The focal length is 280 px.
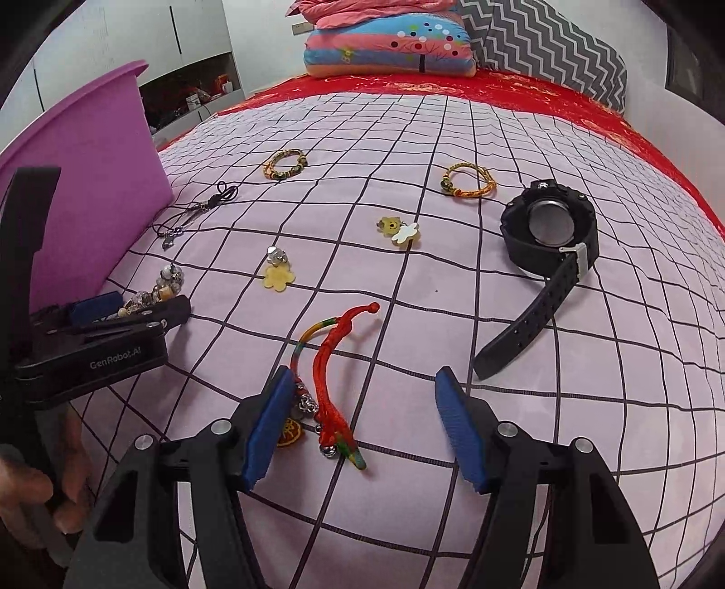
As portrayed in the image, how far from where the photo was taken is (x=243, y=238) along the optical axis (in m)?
0.196

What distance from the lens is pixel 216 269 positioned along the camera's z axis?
180 mm

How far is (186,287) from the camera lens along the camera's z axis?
0.567 feet

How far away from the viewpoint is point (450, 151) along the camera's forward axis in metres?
0.259

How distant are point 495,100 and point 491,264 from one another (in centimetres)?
61.8

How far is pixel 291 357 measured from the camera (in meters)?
0.133

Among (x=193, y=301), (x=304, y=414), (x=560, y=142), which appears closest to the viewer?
(x=304, y=414)

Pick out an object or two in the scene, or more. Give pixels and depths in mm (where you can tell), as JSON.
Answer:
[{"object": "bed", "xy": [453, 150], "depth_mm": 264}, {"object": "black watch", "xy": [548, 236], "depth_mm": 152}, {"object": "red string bracelet", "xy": [320, 371]}, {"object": "purple tub", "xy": [91, 190]}]

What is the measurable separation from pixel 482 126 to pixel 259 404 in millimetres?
442

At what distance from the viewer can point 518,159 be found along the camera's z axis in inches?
9.91

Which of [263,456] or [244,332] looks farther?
[244,332]

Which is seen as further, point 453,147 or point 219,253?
point 453,147

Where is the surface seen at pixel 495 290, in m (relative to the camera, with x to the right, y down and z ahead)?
(0.076, -0.011, 0.149)

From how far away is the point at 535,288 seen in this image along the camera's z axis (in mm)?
147

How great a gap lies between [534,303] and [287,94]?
2.969 feet

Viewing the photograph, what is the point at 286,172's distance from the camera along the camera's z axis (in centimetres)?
25.1

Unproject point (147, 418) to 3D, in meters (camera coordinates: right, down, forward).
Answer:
(-0.125, 0.063, 0.115)

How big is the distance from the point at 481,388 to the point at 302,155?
0.287m
